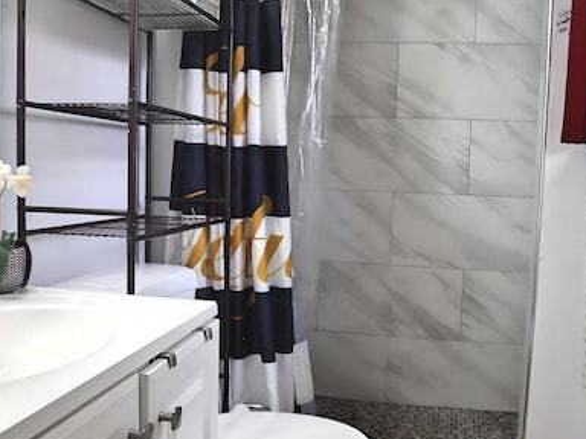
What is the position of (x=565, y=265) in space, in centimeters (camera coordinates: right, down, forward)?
(80, 14, 168)

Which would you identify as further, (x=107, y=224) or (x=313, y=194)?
(x=313, y=194)

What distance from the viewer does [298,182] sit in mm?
2185

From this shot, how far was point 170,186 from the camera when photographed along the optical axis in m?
2.06

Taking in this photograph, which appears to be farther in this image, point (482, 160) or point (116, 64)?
point (482, 160)

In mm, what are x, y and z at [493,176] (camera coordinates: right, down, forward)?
(832, -180, 2384)

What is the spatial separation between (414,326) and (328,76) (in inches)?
43.9

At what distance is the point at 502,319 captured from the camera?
2.41m

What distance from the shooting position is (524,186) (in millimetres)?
2358

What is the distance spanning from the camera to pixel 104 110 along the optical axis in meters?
1.51

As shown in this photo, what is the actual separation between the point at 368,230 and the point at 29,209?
1.44 m

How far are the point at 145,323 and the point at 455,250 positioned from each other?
1.69 m

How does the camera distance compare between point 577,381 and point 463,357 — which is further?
point 463,357

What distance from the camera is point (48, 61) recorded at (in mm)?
1570

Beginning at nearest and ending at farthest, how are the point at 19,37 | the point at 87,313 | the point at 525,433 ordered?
the point at 87,313 → the point at 19,37 → the point at 525,433

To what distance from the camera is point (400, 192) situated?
2.48m

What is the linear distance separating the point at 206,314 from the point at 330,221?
56.8 inches

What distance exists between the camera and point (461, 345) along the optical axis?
2460 millimetres

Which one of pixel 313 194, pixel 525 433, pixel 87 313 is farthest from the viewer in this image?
pixel 313 194

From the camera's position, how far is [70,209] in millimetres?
1490

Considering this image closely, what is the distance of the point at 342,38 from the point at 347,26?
5 cm

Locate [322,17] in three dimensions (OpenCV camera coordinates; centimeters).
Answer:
(11, -74, 216)

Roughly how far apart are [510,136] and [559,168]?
0.71 meters
